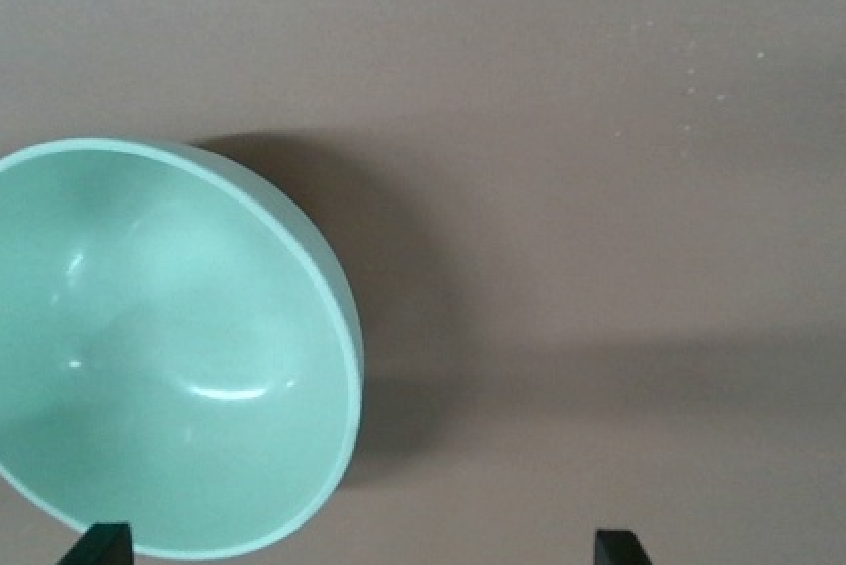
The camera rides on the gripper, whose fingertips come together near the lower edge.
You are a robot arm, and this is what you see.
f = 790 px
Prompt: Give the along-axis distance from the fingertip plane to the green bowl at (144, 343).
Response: 0.124 m

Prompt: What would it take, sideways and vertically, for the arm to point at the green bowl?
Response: left: 0.089 m; up: 0.015 m

